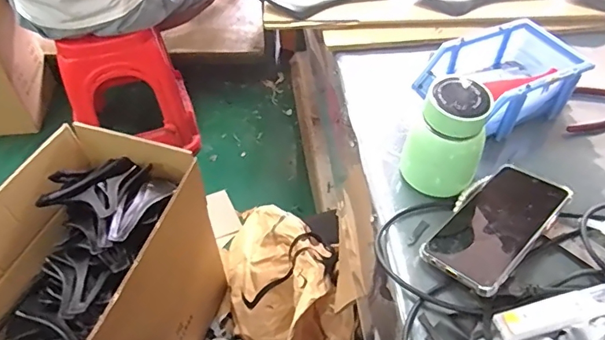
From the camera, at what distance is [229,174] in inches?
66.55

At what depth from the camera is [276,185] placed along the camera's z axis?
164.6 centimetres

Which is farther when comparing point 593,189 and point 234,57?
point 234,57

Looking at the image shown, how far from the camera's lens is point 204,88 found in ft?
6.838

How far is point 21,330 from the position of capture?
90.6 centimetres

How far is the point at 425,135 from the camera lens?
1.624 ft

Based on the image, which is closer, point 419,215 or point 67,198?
point 419,215

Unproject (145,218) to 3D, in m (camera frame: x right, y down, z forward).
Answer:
(-0.291, 0.091, 0.853)

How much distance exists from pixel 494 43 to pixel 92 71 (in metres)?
1.211

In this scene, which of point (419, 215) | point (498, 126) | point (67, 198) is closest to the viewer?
point (419, 215)

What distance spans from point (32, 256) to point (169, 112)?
2.433 ft

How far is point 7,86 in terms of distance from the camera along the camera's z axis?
172.9 cm

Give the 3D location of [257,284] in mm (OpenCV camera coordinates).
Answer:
(-112, 286, 1157)

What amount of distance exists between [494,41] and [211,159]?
123.8 centimetres

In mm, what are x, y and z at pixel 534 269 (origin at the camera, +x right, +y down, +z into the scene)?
(232, 99, 472)

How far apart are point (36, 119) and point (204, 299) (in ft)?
3.935

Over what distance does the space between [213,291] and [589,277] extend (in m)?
0.986

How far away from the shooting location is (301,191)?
1.616m

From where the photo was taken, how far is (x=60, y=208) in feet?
3.320

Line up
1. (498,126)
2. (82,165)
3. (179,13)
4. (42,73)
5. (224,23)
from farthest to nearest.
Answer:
(224,23)
(42,73)
(179,13)
(82,165)
(498,126)

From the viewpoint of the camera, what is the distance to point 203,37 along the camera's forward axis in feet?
6.667

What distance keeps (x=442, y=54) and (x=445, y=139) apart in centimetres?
17.2
